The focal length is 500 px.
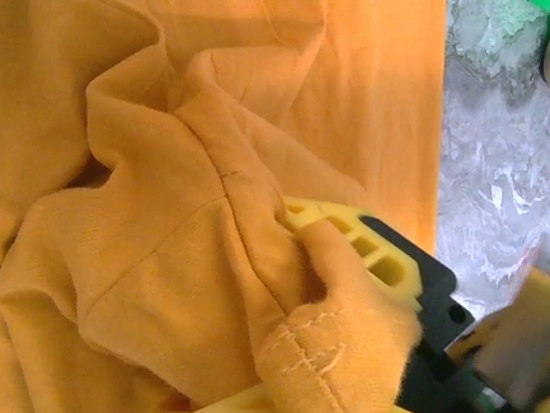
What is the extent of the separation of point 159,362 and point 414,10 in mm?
275

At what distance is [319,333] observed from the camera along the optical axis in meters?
0.074

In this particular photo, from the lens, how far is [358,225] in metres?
0.164

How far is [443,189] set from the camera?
15.08 inches

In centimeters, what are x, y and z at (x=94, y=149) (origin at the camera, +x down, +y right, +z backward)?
(-1.7, -5.4, -15.2)

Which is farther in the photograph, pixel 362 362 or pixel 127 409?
pixel 127 409

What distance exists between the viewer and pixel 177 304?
0.112m

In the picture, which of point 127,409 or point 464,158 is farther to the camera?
point 464,158

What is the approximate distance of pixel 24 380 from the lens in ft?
0.562

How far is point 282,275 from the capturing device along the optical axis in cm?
10.0

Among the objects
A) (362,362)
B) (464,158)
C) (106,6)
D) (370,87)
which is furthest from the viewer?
(464,158)

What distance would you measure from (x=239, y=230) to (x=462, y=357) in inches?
3.12

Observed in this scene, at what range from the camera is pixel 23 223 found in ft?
0.495

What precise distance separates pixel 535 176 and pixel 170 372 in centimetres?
53.5

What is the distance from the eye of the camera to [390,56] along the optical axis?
29.5cm

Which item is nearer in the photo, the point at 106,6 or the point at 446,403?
the point at 446,403

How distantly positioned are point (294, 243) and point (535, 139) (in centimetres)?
50.6

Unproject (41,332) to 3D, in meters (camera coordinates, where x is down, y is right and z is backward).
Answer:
(0.040, -0.075, -0.160)

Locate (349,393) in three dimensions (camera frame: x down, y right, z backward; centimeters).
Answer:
(2.6, 1.1, -6.9)

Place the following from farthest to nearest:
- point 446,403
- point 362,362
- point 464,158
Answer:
point 464,158
point 446,403
point 362,362

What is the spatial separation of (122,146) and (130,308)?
0.164ft

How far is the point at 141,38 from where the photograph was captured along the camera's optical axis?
165mm

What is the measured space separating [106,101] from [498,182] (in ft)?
1.339
